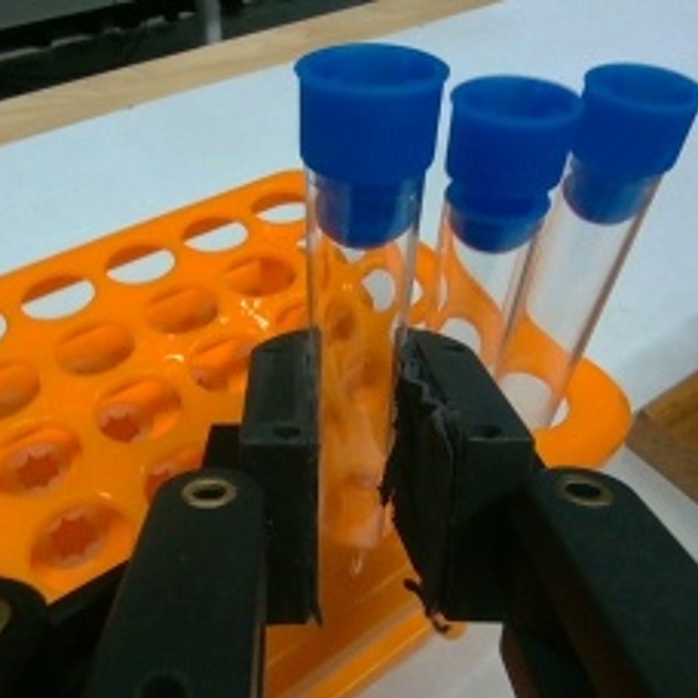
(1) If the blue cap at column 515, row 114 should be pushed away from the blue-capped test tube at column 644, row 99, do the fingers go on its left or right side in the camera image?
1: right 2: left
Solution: 1: right
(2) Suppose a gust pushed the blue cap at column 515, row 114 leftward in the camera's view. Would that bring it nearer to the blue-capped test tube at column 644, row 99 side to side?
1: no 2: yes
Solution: 1: no
